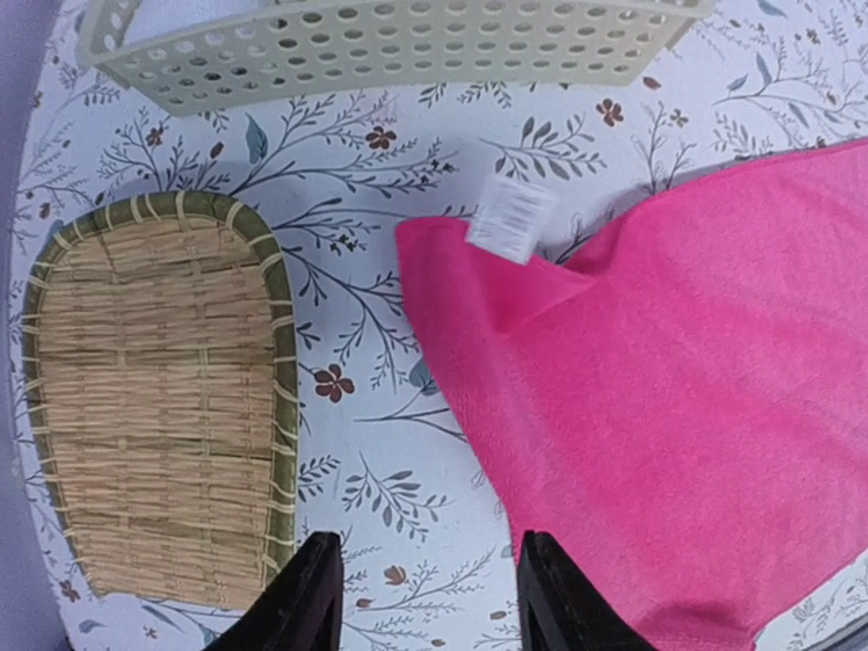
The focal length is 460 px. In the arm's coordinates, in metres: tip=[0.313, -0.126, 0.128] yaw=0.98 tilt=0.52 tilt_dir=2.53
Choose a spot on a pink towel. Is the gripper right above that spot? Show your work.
Pink towel: pixel (655, 393)
Going straight down, the gripper lands at: (429, 447)
Gap right in the image ≈ 0.116 m
Gap up in the image ≈ 0.024 m
Image right, in the arm's axes = (cos(yaw), sin(yaw)) = (cos(0.98), sin(0.98)) = (0.557, 0.830)
Image up, in the arm's axes = (-sin(yaw), cos(yaw)) = (-0.830, 0.557)
Move = gap right × image right + gap up × image up = 0.116 × (0.557, 0.830) + 0.024 × (-0.830, 0.557) = (0.045, 0.110) m
Target = tip + move = (0.313, -0.126) + (0.045, 0.110) = (0.358, -0.016) m
Length of the move = √(0.045² + 0.110²) = 0.119 m
Lined up (within 0.02 m)? 0.119 ≥ 0.02, so no
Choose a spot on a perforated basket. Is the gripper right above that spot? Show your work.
Perforated basket: pixel (308, 46)
Going straight down, the gripper lands at: (429, 447)
Gap right in the image ≈ -0.055 m
Gap up in the image ≈ 0.180 m
Image right, in the arm's axes = (cos(yaw), sin(yaw)) = (cos(0.98), sin(0.98)) = (0.557, 0.830)
Image up, in the arm's axes = (-sin(yaw), cos(yaw)) = (-0.830, 0.557)
Move = gap right × image right + gap up × image up = -0.055 × (0.557, 0.830) + 0.180 × (-0.830, 0.557) = (-0.180, 0.055) m
Target = tip + move = (0.313, -0.126) + (-0.180, 0.055) = (0.133, -0.071) m
Length of the move = √((-0.180)² + 0.055²) = 0.188 m
Lined up (within 0.02 m)? 0.188 ≥ 0.02, so no
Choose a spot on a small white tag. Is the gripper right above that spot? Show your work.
Small white tag: pixel (513, 213)
Going straight down, the gripper lands at: (429, 447)
Gap right in the image ≈ 0.042 m
Gap up in the image ≈ 0.115 m
Image right, in the arm's axes = (cos(yaw), sin(yaw)) = (cos(0.98), sin(0.98)) = (0.557, 0.830)
Image up, in the arm's axes = (-sin(yaw), cos(yaw)) = (-0.830, 0.557)
Move = gap right × image right + gap up × image up = 0.042 × (0.557, 0.830) + 0.115 × (-0.830, 0.557) = (-0.072, 0.099) m
Target = tip + move = (0.313, -0.126) + (-0.072, 0.099) = (0.241, -0.027) m
Length of the move = √((-0.072)² + 0.099²) = 0.122 m
Lined up (within 0.02 m)? 0.122 ≥ 0.02, so no
